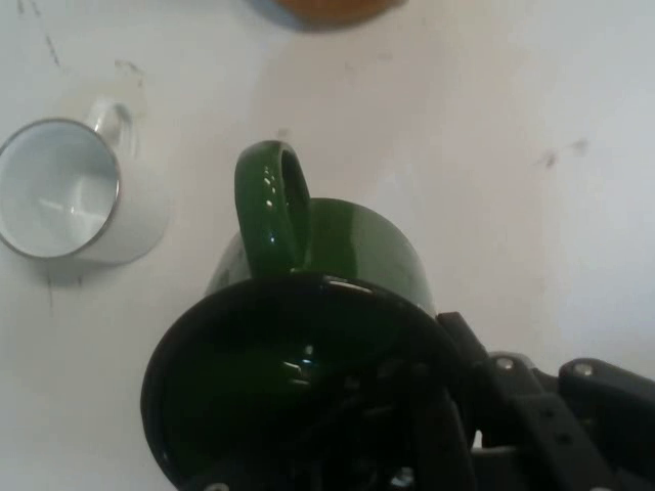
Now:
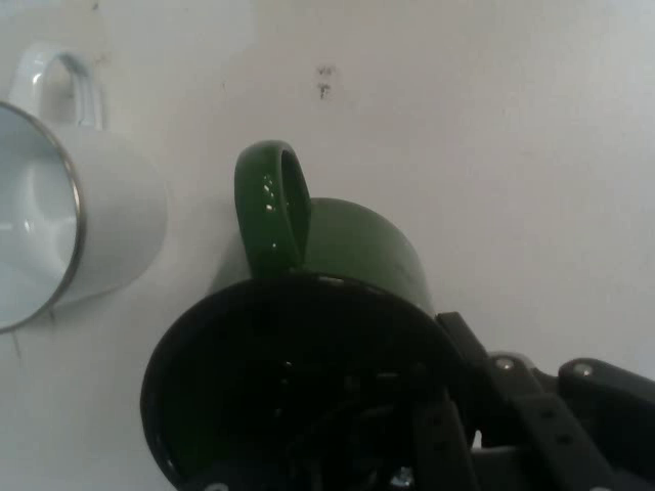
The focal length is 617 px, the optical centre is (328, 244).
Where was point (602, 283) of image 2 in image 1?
[444, 281]
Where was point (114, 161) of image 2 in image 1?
[140, 171]
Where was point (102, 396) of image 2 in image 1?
[104, 339]
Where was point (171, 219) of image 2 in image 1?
[170, 220]
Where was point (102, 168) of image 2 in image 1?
[134, 172]
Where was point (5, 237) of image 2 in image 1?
[58, 220]
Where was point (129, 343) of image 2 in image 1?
[129, 302]
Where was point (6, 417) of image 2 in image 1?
[31, 351]
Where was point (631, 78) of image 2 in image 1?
[467, 154]
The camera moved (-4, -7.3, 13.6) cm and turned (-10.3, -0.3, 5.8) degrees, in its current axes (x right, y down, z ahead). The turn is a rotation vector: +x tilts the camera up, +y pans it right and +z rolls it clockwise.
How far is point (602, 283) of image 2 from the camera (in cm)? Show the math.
In image 1: (444, 281)
Lens distortion: small
With the camera's turn undone = (444, 281) rotated by (10.3, 0.3, -5.8) degrees = (446, 158)
Parallax in x = 446 − 602 = -156 px
Pixels from centre = 446 − 328 = 118 px
Depth = (focal length × move right − pixels from centre × move ahead) / parallax = (617 × (-4) − 118 × 13.6) / (-156) = (-2468 − 1604.8) / (-156) = -4072.8 / (-156) = 26.1 cm
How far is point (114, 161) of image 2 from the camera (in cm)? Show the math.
In image 1: (140, 171)
Lens distortion: small
With the camera's turn undone = (140, 171) rotated by (10.3, 0.3, -5.8) degrees = (125, 76)
Parallax in y = 76 − 161 = -85 px
Pixels from centre = 76 − 244 = -168 px
Depth = (focal length × move down − pixels from centre × move ahead) / parallax = (617 × (-7.3) − (-168) × 13.6) / (-85) = (-4504.1 − (-2284.8)) / (-85) = -2219.3 / (-85) = 26.1 cm
